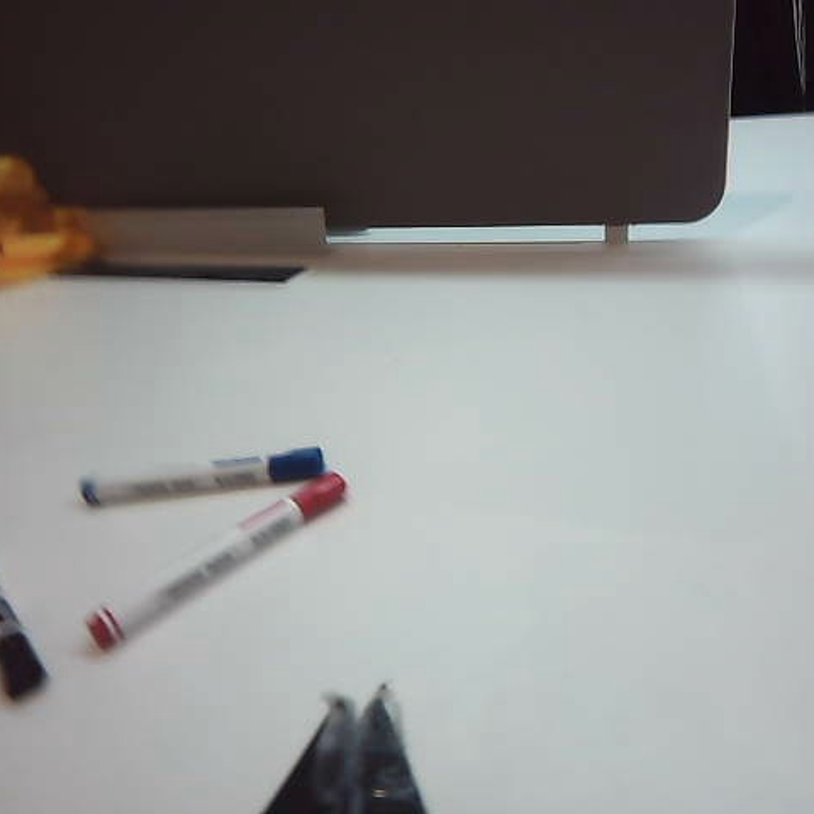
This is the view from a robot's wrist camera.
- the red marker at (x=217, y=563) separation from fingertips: 30.5cm
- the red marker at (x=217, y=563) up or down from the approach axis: down
